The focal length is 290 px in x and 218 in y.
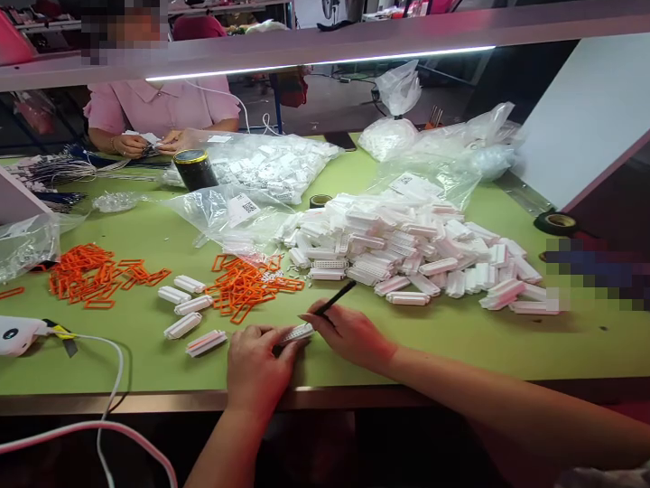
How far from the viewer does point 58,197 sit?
65.8 centimetres

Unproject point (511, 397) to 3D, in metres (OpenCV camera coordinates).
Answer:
(0.174, 0.194, 0.300)

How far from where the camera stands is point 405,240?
485 millimetres

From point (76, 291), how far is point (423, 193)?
71.5 centimetres

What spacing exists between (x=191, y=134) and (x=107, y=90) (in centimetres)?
44.4

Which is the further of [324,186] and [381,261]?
[324,186]

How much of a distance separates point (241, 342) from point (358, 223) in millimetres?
291

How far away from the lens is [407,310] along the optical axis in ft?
1.467

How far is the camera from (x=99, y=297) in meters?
0.438

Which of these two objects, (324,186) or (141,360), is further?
(324,186)

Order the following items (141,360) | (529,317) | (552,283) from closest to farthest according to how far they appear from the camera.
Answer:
(141,360) < (529,317) < (552,283)

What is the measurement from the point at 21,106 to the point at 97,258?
93.26 inches

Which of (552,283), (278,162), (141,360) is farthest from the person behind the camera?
(278,162)

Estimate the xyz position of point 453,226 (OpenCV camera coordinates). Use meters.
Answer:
(0.217, -0.038, 0.554)

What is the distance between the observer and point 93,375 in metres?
0.341

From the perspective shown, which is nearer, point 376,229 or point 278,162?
point 376,229

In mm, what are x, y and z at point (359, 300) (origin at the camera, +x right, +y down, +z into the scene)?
(51, 114, 458)

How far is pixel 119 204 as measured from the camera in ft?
2.018

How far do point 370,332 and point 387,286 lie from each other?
0.130m

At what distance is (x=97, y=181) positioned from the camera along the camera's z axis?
752mm

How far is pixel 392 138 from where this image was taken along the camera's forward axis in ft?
2.625

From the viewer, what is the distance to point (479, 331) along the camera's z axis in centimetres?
42.4

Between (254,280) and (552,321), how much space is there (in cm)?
42.5
